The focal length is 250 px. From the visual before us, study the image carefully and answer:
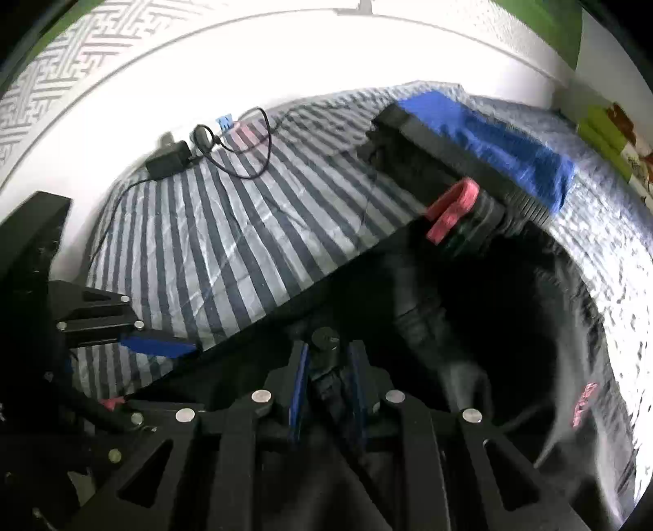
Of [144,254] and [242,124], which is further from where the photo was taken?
[242,124]

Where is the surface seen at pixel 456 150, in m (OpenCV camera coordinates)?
(0.097, -0.096, 0.153)

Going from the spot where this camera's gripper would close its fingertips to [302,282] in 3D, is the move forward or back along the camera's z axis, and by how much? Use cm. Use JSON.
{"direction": "forward", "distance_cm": 4.1}

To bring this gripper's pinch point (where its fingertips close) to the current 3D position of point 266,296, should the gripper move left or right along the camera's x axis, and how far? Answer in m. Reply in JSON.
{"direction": "left", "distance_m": 0.043}

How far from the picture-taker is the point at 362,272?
0.545ft

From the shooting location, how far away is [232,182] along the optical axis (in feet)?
0.755

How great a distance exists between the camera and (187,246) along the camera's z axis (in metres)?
0.195

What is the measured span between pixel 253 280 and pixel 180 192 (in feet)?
0.522

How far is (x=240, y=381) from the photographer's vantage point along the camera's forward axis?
0.464 feet

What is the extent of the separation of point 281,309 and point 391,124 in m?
0.164

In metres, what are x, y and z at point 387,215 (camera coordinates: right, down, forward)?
(0.047, -0.049, 0.191)

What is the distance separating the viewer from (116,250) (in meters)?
0.203

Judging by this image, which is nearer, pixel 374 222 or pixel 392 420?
pixel 392 420

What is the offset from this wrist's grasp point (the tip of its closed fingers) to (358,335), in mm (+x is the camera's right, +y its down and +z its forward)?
(17, -1, 23)

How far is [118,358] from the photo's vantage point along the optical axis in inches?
5.79

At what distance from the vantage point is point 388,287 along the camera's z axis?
0.162 metres

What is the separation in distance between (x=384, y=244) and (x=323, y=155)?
5.18 inches

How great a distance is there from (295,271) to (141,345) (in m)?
0.118

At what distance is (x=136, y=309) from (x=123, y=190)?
8.90 inches

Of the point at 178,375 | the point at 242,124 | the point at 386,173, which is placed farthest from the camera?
the point at 242,124

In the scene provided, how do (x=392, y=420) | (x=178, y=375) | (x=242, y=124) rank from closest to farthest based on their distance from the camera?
(x=392, y=420), (x=178, y=375), (x=242, y=124)

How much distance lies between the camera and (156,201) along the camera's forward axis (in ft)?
0.764

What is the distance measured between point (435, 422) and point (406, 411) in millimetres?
11

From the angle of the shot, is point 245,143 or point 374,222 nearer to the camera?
point 374,222

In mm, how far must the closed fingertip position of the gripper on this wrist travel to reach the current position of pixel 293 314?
40

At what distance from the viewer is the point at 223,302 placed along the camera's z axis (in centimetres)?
16.7

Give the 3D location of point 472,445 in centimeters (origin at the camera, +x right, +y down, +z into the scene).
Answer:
(3.9, 4.4, 4.8)
